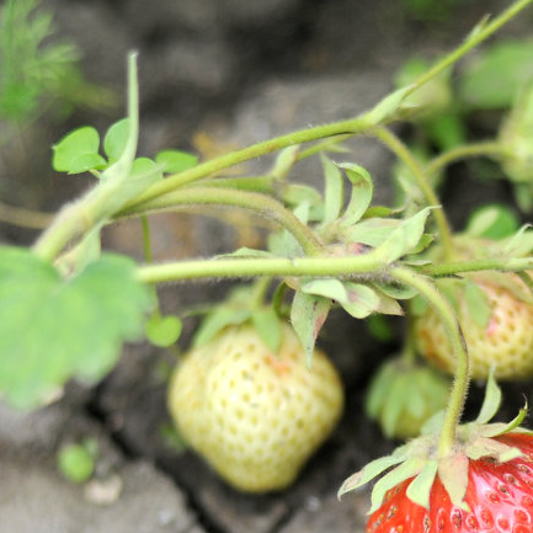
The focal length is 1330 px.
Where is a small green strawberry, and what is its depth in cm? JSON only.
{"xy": [254, 403], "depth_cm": 19.8}
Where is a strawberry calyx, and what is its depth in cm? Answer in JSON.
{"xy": [442, 457], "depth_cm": 18.0}
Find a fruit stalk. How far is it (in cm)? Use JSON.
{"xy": [454, 350], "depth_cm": 17.4}
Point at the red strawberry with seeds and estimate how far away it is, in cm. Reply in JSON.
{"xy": [481, 531], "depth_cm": 17.8}
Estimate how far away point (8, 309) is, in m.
0.147
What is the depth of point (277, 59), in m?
0.265
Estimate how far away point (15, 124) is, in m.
0.244
